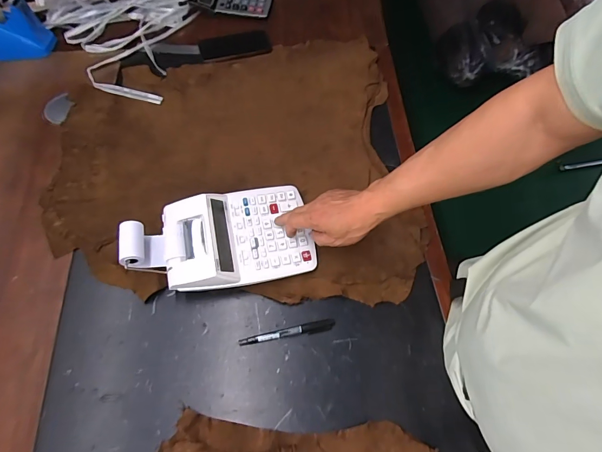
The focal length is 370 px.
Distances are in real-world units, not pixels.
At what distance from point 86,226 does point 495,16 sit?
196.6 cm

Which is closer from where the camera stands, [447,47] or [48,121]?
[48,121]

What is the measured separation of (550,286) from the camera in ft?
0.835

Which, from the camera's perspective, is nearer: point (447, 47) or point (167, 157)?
point (167, 157)

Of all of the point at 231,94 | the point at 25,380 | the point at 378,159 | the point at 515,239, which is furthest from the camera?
the point at 231,94

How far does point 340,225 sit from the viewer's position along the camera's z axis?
49.1 centimetres

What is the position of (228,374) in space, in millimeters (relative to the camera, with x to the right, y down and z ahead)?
(-102, 207, 515)

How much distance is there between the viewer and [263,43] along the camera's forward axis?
853mm

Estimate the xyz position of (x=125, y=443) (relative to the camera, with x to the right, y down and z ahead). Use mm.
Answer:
(-226, 280, 476)

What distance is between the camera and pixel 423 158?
42.5 centimetres

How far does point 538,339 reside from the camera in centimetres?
26.3

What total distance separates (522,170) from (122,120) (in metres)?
0.703

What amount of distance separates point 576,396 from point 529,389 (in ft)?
0.136

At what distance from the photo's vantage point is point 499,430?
0.316 meters

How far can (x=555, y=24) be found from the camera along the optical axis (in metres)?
1.663

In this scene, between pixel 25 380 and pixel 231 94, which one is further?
pixel 231 94

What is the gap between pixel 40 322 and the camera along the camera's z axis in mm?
550

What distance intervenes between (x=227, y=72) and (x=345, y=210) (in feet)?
1.635

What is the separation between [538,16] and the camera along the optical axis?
1.673 meters

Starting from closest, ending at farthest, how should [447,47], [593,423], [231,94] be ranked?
[593,423] < [231,94] < [447,47]

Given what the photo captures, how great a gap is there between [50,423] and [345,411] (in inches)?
15.53

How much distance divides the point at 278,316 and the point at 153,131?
0.443 meters

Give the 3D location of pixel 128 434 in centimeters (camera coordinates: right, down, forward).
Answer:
(-22.6, 27.2, 48.0)
